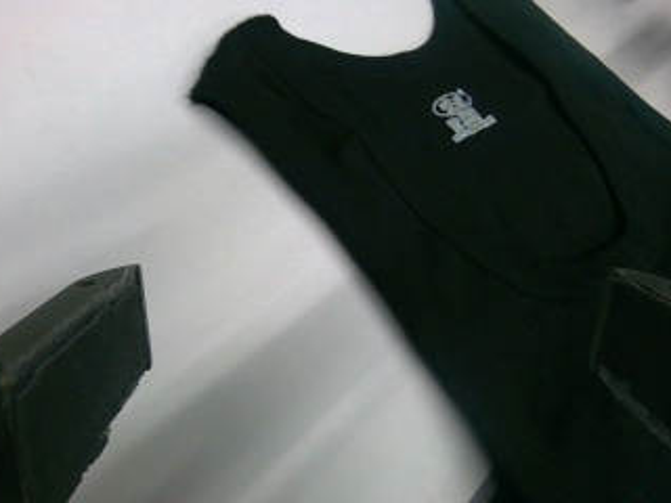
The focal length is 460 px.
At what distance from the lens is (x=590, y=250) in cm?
19.3

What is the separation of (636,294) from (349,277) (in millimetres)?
91

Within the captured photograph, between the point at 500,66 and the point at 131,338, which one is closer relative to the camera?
the point at 131,338

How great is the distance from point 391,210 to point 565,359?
83mm

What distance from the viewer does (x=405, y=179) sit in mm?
177

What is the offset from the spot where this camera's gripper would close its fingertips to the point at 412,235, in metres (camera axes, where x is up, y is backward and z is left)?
(0.013, -0.054, -0.020)

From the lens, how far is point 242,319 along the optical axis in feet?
0.460

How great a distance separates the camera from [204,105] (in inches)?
6.57

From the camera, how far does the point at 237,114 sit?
6.48 inches

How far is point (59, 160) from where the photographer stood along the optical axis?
142 mm

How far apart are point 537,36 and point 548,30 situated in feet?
0.038

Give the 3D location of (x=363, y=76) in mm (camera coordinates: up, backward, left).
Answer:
(74, -193, -12)

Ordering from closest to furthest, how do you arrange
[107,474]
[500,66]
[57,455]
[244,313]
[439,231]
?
[57,455]
[107,474]
[244,313]
[439,231]
[500,66]

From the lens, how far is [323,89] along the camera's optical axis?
183 millimetres

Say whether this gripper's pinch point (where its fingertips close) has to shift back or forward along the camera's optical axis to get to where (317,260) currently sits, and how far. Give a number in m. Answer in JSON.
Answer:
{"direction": "forward", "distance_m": 0.043}

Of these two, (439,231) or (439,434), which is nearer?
(439,434)

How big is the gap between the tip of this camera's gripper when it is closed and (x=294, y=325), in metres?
0.041

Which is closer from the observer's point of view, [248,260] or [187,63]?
[248,260]

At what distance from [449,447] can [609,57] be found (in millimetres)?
251

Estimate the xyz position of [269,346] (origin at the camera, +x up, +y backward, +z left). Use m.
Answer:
(-0.029, -0.139, 0.020)

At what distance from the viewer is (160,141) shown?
15.5 centimetres

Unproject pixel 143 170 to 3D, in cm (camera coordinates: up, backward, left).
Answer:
(2.7, -14.9, 6.4)

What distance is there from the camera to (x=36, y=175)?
13.8 cm

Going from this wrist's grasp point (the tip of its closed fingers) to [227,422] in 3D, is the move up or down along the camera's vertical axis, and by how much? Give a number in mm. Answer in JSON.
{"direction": "down", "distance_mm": 40}

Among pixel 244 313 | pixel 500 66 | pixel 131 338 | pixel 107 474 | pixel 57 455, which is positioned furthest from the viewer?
pixel 500 66

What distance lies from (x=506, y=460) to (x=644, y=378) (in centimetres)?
7.9

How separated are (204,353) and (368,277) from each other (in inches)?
2.35
